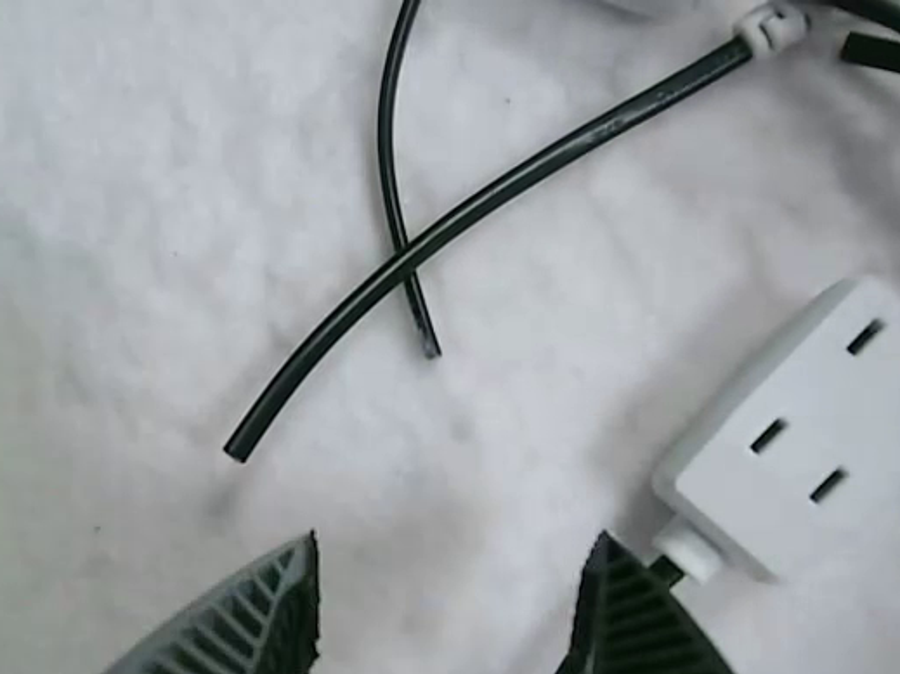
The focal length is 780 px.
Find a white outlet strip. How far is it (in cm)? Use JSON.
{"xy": [807, 435], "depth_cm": 13.9}
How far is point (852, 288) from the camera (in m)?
0.141
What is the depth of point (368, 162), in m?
0.167
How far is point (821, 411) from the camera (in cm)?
13.8
